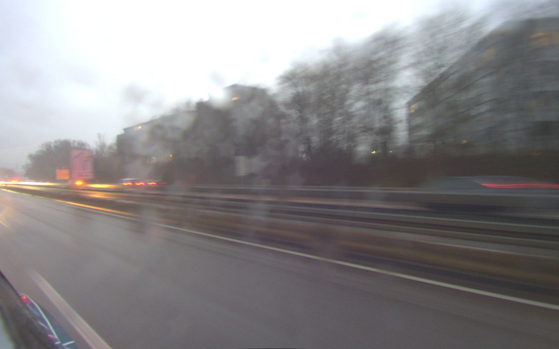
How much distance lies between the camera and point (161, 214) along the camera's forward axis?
36.8 ft

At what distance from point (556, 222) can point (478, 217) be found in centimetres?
111

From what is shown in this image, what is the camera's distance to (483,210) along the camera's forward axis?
4.96 metres

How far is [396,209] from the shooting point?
6148mm

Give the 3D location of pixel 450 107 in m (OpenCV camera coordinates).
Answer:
(13.04, -4.78, 21.62)

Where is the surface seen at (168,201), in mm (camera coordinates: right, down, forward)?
(-4056, 1041, 11051)

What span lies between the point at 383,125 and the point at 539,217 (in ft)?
81.9

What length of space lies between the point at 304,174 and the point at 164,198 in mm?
18435

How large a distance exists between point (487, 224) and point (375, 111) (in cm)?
2361

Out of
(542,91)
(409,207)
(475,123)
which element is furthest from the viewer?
(475,123)

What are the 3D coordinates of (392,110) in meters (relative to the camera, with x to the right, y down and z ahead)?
(10.08, -5.32, 25.06)

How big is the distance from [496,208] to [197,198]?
365 inches

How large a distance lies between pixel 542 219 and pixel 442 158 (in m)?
20.2

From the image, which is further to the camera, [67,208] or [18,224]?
[67,208]

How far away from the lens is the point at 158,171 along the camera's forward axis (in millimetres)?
55499

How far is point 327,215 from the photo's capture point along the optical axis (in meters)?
6.48

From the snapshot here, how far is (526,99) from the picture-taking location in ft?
62.5

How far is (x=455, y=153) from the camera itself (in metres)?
21.2

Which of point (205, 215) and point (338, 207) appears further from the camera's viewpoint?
point (205, 215)

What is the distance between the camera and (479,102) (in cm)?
2093

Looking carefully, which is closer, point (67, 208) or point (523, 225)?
point (523, 225)

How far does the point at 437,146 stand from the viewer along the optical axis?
24.3 m

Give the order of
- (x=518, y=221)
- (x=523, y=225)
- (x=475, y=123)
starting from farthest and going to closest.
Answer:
(x=475, y=123), (x=518, y=221), (x=523, y=225)
